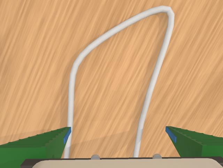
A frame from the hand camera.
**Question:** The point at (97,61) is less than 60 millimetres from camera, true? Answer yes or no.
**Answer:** No.

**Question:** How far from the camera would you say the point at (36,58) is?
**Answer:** ~125 millimetres.

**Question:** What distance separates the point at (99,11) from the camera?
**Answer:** ~121 millimetres.

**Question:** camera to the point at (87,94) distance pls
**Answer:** ~132 millimetres.

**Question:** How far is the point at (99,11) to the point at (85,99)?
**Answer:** ~86 millimetres.

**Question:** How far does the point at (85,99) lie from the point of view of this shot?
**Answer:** ~133 millimetres.

